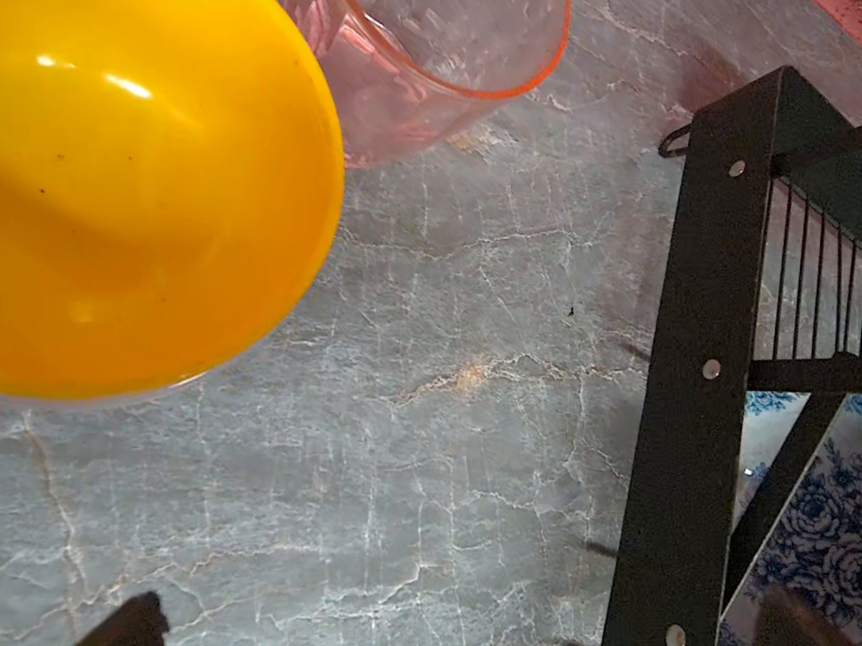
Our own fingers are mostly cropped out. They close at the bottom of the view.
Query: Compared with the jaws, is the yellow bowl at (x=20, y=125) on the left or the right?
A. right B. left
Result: B
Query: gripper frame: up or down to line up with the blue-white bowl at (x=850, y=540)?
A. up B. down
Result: B
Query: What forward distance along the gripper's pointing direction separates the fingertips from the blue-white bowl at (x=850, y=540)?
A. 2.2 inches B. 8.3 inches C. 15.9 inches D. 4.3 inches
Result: D
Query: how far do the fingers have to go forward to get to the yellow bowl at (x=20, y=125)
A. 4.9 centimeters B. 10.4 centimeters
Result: B
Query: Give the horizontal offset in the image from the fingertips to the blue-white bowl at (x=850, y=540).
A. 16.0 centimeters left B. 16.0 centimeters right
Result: B
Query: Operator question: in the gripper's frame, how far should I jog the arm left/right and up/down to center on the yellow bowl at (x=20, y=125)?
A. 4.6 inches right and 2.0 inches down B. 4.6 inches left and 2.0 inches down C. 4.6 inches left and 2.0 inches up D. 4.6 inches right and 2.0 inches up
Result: C
